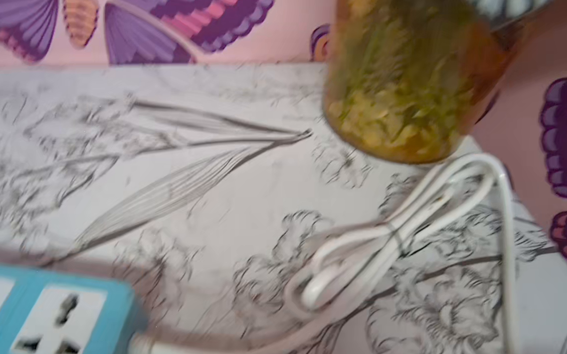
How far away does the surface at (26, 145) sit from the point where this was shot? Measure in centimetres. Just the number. 28
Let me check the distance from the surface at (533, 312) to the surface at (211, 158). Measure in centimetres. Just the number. 26
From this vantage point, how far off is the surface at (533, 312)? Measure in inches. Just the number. 9
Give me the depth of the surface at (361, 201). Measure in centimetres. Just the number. 27
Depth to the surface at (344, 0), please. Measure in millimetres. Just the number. 271
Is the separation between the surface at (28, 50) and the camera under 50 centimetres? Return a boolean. True
